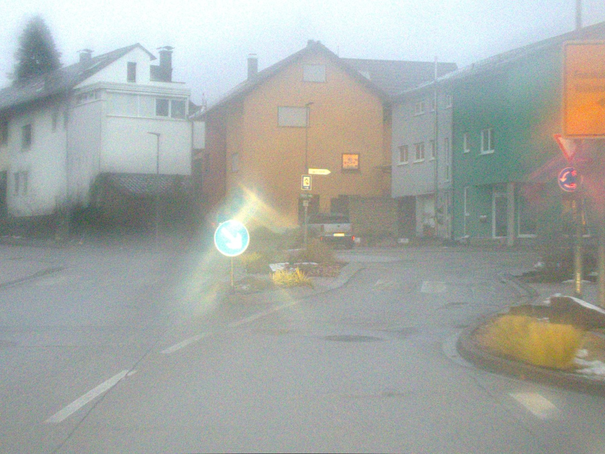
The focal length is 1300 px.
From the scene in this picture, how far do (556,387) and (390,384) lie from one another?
1485mm

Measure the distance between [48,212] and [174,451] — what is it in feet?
198

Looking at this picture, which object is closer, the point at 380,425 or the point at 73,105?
the point at 380,425

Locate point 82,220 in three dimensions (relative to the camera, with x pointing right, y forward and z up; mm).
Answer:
(-10607, 62282, 289)

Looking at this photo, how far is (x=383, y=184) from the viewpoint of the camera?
77.7 m

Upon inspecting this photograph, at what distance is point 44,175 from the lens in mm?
68040

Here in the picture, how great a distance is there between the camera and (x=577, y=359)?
12.2 metres

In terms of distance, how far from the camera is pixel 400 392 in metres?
11.3

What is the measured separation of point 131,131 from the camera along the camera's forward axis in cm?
6063

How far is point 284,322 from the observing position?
2183 centimetres

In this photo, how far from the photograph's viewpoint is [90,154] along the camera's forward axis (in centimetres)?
6257

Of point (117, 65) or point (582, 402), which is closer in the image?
point (582, 402)

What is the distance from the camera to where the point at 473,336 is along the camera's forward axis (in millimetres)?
16093

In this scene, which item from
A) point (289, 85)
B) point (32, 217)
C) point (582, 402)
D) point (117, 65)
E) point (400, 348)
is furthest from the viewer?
point (289, 85)

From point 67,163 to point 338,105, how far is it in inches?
747

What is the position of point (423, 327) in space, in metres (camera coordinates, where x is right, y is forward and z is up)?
(1.70, 18.21, -1.40)

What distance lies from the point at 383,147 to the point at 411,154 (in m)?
5.01

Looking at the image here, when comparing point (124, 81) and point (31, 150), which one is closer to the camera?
point (124, 81)

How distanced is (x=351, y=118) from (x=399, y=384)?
217ft

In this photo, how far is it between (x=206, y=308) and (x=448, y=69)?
24.2ft

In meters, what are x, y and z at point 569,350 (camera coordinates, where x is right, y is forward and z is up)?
(2.51, 12.23, -1.15)

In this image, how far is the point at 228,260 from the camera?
71.7 feet

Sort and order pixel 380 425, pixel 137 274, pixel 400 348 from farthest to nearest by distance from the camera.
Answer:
pixel 137 274 > pixel 400 348 > pixel 380 425
